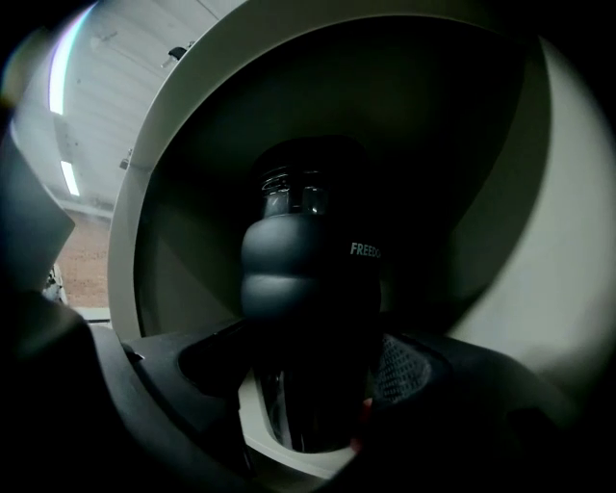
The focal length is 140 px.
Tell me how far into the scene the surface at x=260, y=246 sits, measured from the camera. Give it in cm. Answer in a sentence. The z-distance from the camera to the surface at x=260, y=246 is 8 centimeters.
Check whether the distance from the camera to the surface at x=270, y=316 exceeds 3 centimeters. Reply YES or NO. YES
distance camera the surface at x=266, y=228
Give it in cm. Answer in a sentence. The depth of the surface at x=266, y=228 is 8 centimeters.
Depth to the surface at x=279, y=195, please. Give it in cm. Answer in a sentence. In this image, the depth of the surface at x=279, y=195 is roughly 8 centimeters.
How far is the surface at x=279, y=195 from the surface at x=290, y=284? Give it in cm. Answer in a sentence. Taking depth into account, the surface at x=279, y=195 and the surface at x=290, y=284 are 5 centimeters apart.
